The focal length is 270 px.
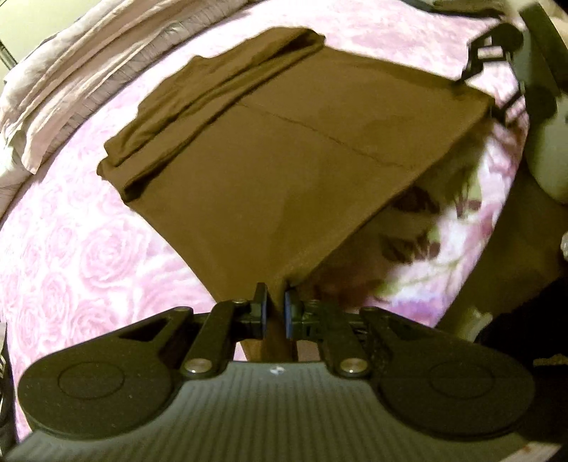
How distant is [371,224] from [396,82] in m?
0.242

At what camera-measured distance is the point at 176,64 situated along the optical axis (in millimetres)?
525

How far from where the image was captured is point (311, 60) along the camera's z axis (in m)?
0.392

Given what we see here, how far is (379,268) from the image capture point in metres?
0.226

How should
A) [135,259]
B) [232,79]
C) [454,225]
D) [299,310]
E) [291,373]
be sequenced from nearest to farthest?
[291,373], [299,310], [454,225], [135,259], [232,79]

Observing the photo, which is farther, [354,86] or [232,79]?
[232,79]

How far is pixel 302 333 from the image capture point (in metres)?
0.098

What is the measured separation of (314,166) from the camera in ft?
0.925

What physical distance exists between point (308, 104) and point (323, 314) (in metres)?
0.314

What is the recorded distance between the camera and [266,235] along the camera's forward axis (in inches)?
10.34

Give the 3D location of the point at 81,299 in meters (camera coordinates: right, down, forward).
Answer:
(-0.274, 0.096, 0.285)

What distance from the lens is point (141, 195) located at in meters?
0.337

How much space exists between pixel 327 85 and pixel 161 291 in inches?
13.78

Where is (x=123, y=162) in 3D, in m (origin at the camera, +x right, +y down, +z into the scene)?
(-0.256, -0.110, 0.376)

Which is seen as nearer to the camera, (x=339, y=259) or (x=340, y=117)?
(x=339, y=259)

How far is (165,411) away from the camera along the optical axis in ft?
0.144

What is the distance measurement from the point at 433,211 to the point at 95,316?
0.409m

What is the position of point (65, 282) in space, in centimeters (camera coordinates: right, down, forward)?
(-32.9, 8.1, 30.8)

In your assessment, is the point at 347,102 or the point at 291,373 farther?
the point at 347,102

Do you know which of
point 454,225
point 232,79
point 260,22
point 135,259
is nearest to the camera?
point 454,225

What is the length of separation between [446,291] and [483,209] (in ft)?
0.341

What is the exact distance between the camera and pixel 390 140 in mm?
274

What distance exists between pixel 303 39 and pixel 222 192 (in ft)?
1.170
